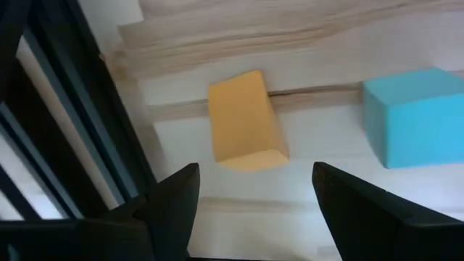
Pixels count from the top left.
From the end effector fingertips to the light blue block at (x=416, y=115) it is 67 millimeters.
With respect to the gripper tips, the lateral displacement of the orange block at (x=245, y=119) is 5 millimeters to the left.
To center on the black frame rail at (x=93, y=109), the arm must translate left.
The approach depth from the fingertips to the orange block at (x=245, y=119) is about 11 millimeters.
The axial distance from the jaws to the black frame rail at (x=93, y=109) is 33 millimeters.
In the eye-in-hand camera, the up/down gap between the gripper's aim and the black frame rail at (x=93, y=109) is 23 millimeters up.
For pointing at the orange block at (x=245, y=119), the required shift in the wrist image is up.
